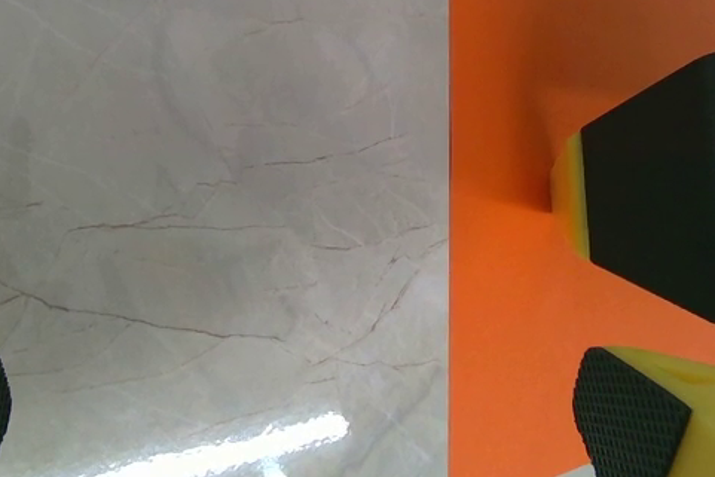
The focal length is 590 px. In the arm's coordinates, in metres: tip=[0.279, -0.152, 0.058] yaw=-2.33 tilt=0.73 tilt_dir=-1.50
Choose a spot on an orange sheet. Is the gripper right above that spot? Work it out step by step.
Orange sheet: at (576, 8)
Spot straight below the gripper: (189, 327)
Gap right in the picture ≈ 0.138 m
Gap up in the picture ≈ 0.091 m
Picture right, in the arm's axes = (cos(yaw), sin(yaw)) = (cos(-2.33), sin(-2.33)) = (-0.688, -0.725)
Picture up, in the arm's axes = (-sin(yaw), cos(yaw)) = (0.725, -0.688)
Move = gap right × picture right + gap up × picture up = 0.138 × (-0.688, -0.725) + 0.091 × (0.725, -0.688) = (-0.029, -0.163) m
New position = tip + move = (0.279, -0.152) + (-0.029, -0.163) = (0.250, -0.315) m
Distance to move = √((-0.029)² + (-0.163)²) = 0.166 m
Lined up (within 0.02 m)? 0.166 ≥ 0.02, so no
